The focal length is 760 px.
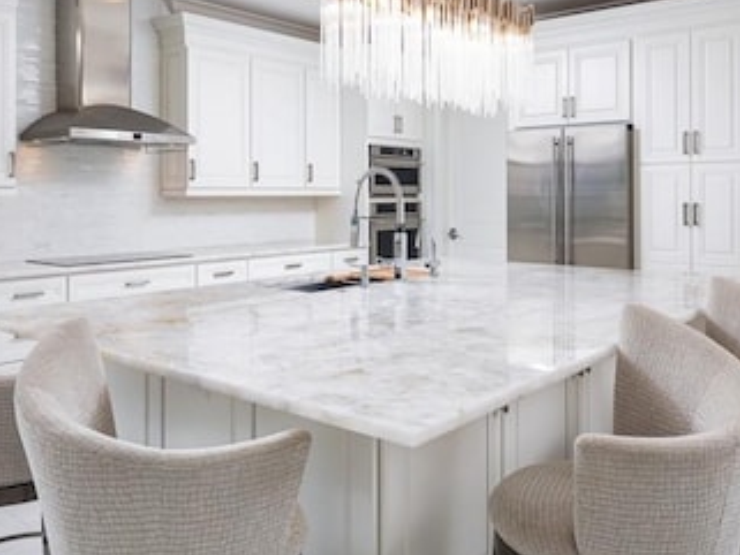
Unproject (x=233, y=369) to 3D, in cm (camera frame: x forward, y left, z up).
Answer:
(172, 31, -21)

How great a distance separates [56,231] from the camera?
466 cm

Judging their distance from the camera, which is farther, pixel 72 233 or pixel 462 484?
pixel 72 233

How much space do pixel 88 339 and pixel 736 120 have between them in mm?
4113

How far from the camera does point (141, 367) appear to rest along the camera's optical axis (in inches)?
70.9

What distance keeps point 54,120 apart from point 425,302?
2.73 m

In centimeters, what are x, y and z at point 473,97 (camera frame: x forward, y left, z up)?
(309, -42, 74)

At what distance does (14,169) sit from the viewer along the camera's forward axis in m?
4.32

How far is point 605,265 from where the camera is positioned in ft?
16.4

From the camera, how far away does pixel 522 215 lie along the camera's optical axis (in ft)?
17.6

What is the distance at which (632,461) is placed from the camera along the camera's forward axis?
55.6 inches

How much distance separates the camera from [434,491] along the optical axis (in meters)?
2.06

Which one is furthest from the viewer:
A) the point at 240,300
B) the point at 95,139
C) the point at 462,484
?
the point at 95,139

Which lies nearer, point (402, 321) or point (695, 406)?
point (695, 406)

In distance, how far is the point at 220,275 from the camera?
4.97 meters

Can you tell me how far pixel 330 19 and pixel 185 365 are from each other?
1552 millimetres

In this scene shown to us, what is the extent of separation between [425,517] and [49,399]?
3.45 ft

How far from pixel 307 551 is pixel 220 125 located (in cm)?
373

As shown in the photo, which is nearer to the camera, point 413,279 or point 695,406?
point 695,406

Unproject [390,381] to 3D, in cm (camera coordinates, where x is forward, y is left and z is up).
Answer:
(163, -4, -22)

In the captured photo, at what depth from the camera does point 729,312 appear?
2.48 metres

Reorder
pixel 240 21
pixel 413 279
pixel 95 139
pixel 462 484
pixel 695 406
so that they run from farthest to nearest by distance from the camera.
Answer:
pixel 240 21
pixel 95 139
pixel 413 279
pixel 462 484
pixel 695 406

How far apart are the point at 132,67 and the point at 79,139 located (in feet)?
3.03
